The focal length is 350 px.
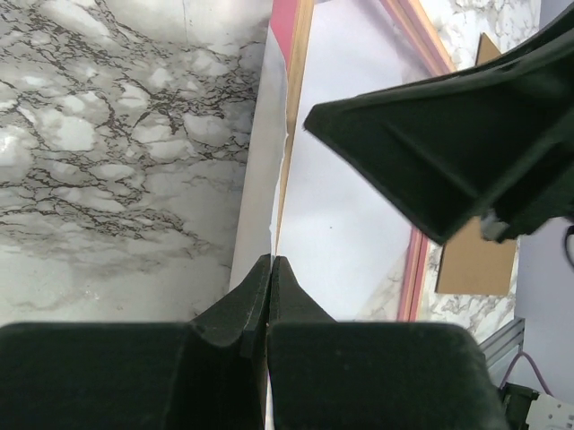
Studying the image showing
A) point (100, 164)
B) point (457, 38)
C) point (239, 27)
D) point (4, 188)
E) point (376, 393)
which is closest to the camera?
point (376, 393)

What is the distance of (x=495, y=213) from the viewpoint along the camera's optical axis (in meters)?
0.143

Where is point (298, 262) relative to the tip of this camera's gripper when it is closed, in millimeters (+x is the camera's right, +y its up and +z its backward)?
(15, -24, -196)

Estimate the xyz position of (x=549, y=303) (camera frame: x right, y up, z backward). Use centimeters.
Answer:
(56.0, -18.2, -75.0)

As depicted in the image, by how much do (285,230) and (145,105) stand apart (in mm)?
158

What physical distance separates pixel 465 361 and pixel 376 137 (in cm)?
12.4

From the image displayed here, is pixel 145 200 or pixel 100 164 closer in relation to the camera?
pixel 100 164

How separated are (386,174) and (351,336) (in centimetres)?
12.3

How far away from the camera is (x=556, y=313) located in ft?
2.441

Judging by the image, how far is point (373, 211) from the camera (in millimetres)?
413

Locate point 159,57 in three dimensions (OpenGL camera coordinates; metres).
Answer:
(-0.091, 0.112, -0.242)

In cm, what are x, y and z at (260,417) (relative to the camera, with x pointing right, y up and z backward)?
(-0.6, -4.3, -7.5)

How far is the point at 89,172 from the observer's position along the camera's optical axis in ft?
0.731

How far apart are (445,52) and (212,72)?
0.309m

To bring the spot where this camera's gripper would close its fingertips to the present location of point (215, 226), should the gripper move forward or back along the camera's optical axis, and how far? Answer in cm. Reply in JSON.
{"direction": "forward", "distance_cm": 13.5}

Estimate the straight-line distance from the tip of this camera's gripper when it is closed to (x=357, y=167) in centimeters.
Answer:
5.5

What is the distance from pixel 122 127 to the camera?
23.2 cm

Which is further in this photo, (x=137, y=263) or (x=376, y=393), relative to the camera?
(x=137, y=263)

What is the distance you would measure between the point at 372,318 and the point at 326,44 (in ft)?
1.037

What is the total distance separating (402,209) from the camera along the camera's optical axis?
0.142 m

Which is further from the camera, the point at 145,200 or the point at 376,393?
the point at 145,200

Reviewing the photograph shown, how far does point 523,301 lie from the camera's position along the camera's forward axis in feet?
2.578

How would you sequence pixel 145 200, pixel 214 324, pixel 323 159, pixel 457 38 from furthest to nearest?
pixel 457 38 > pixel 323 159 > pixel 145 200 > pixel 214 324

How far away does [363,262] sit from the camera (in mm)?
412

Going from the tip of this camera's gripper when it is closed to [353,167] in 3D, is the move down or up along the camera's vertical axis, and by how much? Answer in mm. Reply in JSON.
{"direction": "up", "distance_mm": 42}

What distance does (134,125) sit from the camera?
0.777ft

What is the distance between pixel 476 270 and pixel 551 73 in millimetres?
590
